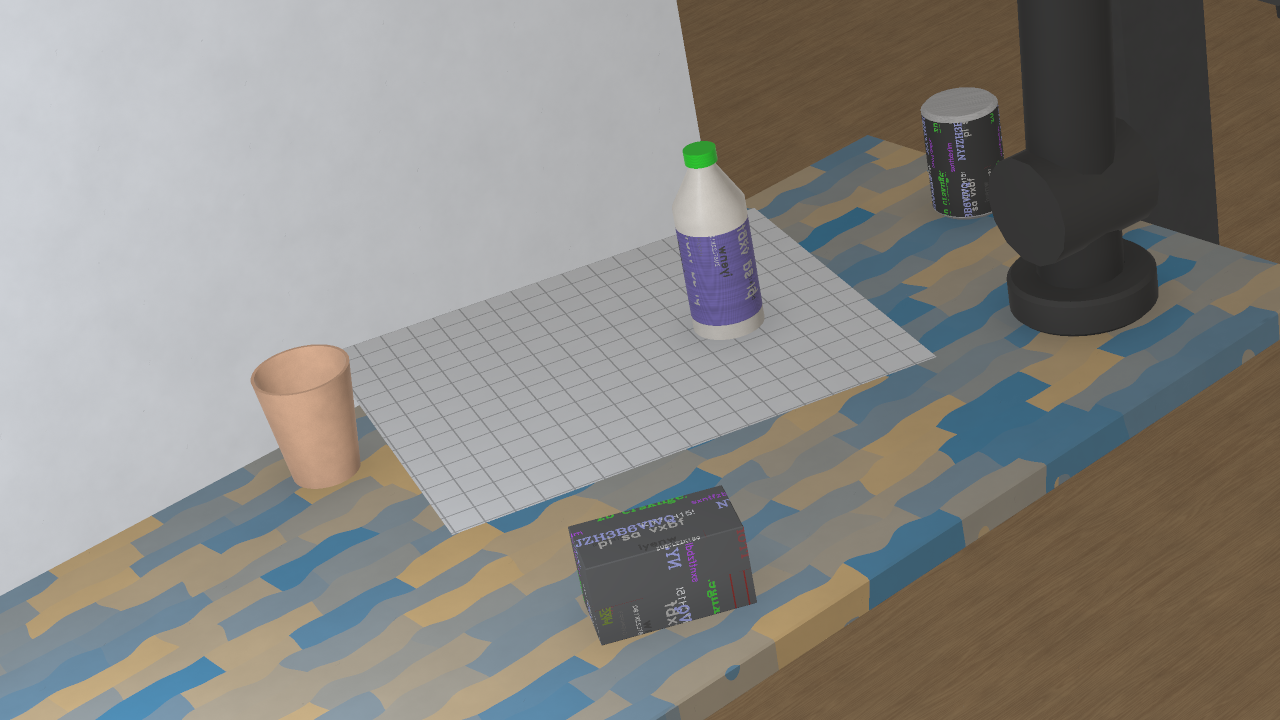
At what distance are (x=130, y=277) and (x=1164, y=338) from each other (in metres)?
1.006

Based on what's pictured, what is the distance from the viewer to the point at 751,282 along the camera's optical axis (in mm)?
2347

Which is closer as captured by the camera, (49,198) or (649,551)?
(649,551)

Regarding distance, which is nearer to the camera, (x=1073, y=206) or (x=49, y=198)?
(x=1073, y=206)

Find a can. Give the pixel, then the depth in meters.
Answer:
(961, 150), 2.449 meters

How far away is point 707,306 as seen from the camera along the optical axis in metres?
2.348

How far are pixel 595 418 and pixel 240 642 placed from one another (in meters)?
0.395

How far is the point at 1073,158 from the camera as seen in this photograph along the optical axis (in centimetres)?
219.7

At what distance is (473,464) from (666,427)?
17.1 centimetres

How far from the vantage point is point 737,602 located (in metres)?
1.981

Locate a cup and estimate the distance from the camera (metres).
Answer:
[311,412], 2.202 metres

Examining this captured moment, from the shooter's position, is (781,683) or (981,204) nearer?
(981,204)

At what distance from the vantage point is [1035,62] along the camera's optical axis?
7.096ft

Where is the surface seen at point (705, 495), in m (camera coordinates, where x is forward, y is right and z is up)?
(1.999, 0.051, -0.105)

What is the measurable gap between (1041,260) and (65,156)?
928 millimetres

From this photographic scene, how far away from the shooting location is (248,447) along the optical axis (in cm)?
268.2

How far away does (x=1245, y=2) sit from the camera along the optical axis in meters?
4.677

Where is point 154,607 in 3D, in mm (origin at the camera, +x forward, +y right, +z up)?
(2127, -402, -205)

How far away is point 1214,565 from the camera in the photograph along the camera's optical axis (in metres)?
3.186
